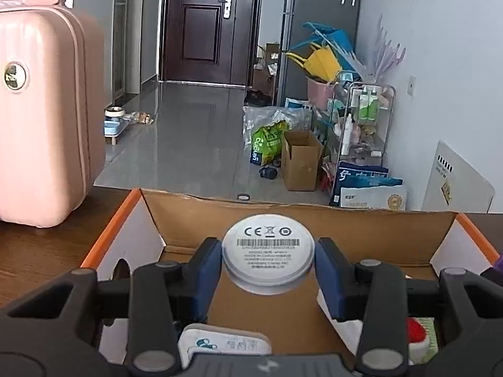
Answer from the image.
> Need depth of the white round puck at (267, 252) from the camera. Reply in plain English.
The distance from the camera to the white round puck at (267, 252) is 0.142 m.
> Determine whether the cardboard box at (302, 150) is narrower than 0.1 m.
no
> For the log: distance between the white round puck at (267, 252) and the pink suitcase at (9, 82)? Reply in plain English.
The actual distance between the white round puck at (267, 252) and the pink suitcase at (9, 82) is close to 0.309 m.
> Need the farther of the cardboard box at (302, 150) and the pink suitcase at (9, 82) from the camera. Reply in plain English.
As for the cardboard box at (302, 150) and the pink suitcase at (9, 82), the farther away is the cardboard box.
